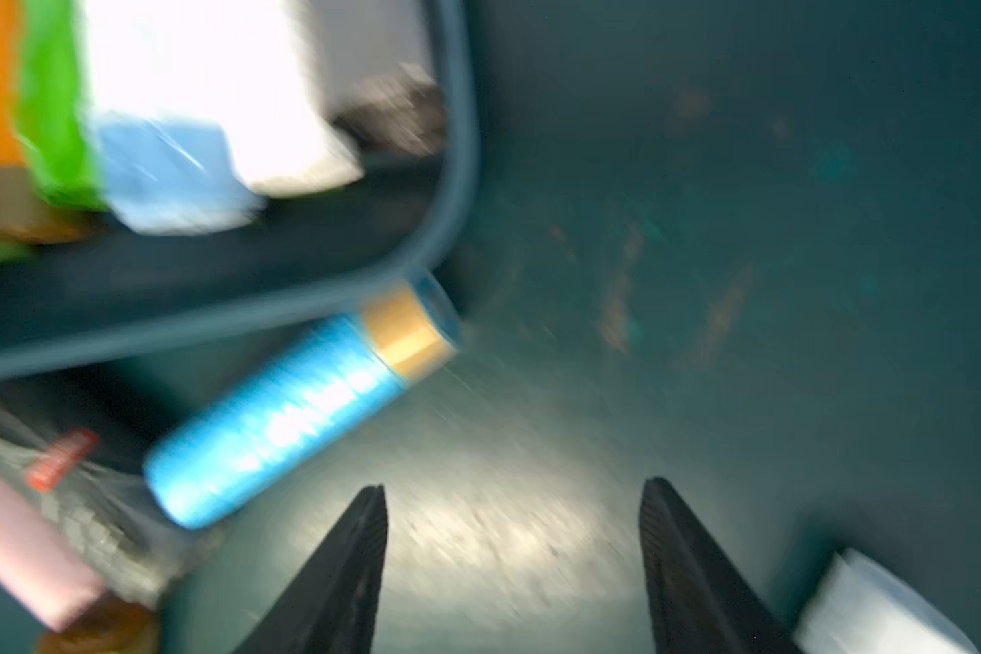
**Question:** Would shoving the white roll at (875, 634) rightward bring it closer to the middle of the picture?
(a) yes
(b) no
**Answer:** b

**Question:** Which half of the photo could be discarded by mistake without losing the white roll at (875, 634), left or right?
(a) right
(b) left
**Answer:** b

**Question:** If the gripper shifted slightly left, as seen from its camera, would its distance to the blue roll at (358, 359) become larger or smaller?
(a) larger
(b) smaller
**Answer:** b

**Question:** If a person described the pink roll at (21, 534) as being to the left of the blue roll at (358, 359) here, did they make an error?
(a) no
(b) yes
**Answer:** a

